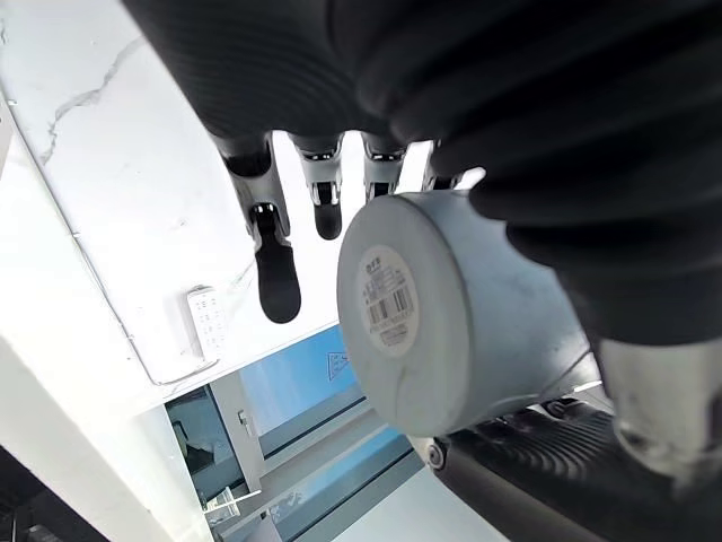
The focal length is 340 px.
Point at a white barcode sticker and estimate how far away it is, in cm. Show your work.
Pixel: (389, 307)
Edges: (377, 245), (399, 356)
Apparent span = √((399 − 377)² + (356 − 245)²) = 113 px
Actual span ≈ 3.8 cm
Depth = focal length × actual span / apparent span = 340 × 3.8 / 113 = 11.4 cm
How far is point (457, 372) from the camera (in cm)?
9.4
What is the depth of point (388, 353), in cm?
11.7
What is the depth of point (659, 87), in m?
0.04
